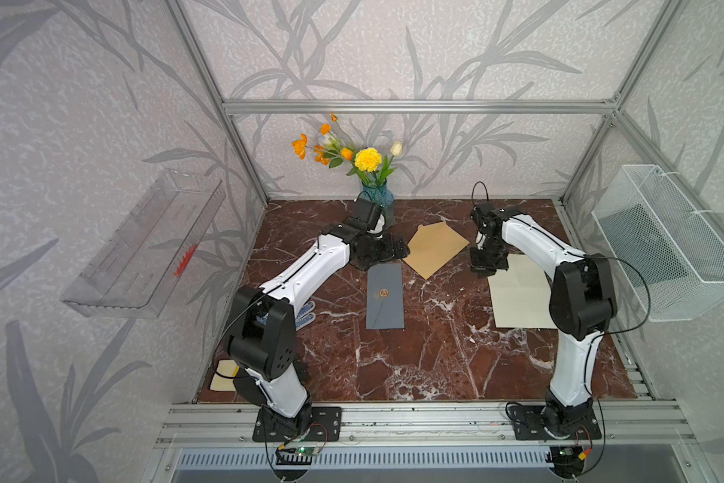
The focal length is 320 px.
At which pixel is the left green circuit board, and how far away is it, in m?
(311, 452), 0.709 m
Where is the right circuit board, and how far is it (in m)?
(567, 463), 0.702 m
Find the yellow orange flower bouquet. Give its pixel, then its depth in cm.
(330, 147), 102.9 cm
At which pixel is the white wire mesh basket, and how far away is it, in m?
(688, 276), 0.607 m
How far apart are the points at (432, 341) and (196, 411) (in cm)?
61.8
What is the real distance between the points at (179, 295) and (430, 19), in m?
0.956
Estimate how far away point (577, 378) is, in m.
0.605
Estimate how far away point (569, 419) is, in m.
0.649
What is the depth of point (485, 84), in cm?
93.8
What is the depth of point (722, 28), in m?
0.672
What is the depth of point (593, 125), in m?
1.036
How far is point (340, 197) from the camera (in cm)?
125.1
